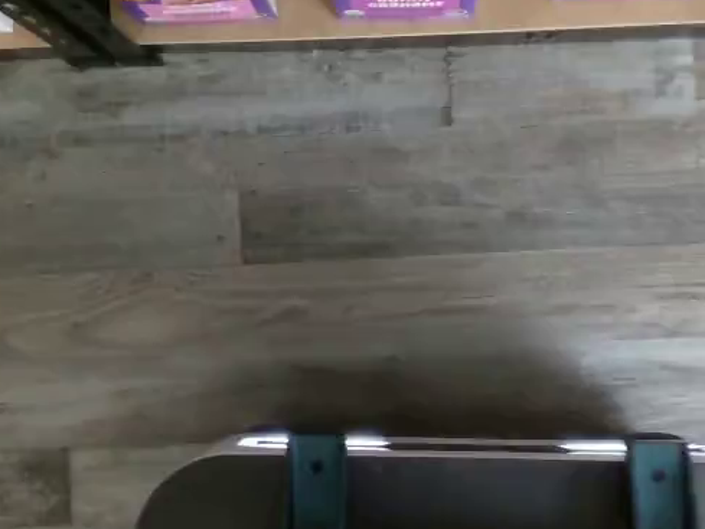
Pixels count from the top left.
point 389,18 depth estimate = 88.5 cm
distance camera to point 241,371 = 96.2 cm
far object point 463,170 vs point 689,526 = Point 463,170
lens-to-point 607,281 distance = 93.7 cm
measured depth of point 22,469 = 97.1 cm
